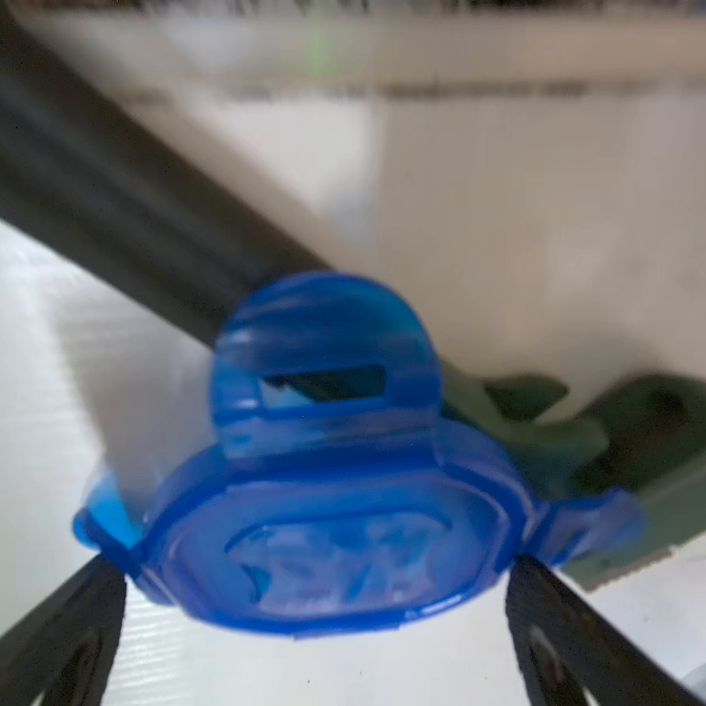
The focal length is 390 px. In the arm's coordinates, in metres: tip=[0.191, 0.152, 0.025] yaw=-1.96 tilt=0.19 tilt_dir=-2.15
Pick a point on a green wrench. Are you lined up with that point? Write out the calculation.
Green wrench: at (668, 477)
Spot straight below the gripper: (316, 575)
Gap right in the picture ≈ 0.076 m
Gap up in the picture ≈ 0.026 m
Picture right, in the arm's axes = (cos(yaw), sin(yaw)) = (cos(-1.96), sin(-1.96)) = (-0.379, -0.925)
Picture up, in the arm's axes = (-sin(yaw), cos(yaw)) = (0.925, -0.379)
Move = gap right * picture right + gap up * picture up = 0.076 * (-0.379, -0.925) + 0.026 * (0.925, -0.379) = (-0.005, -0.080) m
Goal = tip + move = (0.191, 0.152) + (-0.005, -0.080) = (0.186, 0.072) m
Length of the move = sqrt((-0.005)^2 + (-0.080)^2) = 0.080 m
Lined up (within 0.02 m)? 0.080 >= 0.02, so no
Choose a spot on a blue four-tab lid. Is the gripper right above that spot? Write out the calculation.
Blue four-tab lid: at (322, 549)
Spot straight below the gripper: (316, 575)
Gap right in the picture ≈ 0.000 m
Gap up in the picture ≈ 0.016 m
Picture right, in the arm's axes = (cos(yaw), sin(yaw)) = (cos(-1.96), sin(-1.96)) = (-0.379, -0.925)
Picture up, in the arm's axes = (-sin(yaw), cos(yaw)) = (0.925, -0.379)
Move = gap right * picture right + gap up * picture up = 0.000 * (-0.379, -0.925) + 0.016 * (0.925, -0.379) = (0.015, -0.006) m
Goal = tip + move = (0.191, 0.152) + (0.015, -0.006) = (0.206, 0.146) m
Length of the move = sqrt(0.015^2 + (-0.006)^2) = 0.016 m
Lined up (within 0.02 m)? 0.016 < 0.02, so yes
